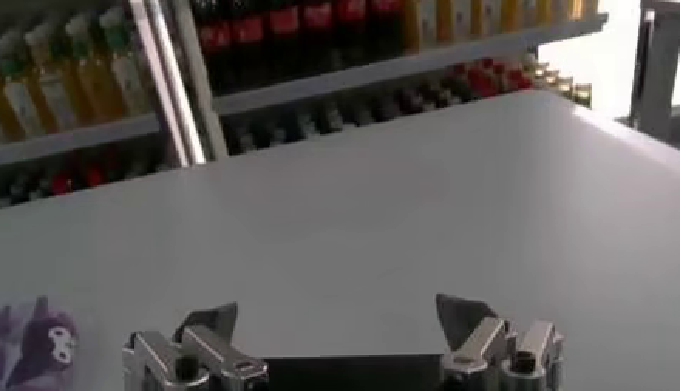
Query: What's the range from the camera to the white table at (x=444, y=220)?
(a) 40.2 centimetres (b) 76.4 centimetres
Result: a
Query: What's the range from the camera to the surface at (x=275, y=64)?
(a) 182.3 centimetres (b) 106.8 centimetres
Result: b
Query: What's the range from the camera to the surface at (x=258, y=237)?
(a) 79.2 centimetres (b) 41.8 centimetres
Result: b
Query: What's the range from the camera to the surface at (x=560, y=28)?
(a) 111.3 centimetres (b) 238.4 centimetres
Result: a
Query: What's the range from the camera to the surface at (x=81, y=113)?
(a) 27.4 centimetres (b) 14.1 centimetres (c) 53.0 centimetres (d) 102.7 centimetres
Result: d
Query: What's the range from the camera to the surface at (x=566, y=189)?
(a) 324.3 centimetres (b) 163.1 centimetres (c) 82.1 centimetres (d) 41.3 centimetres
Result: d
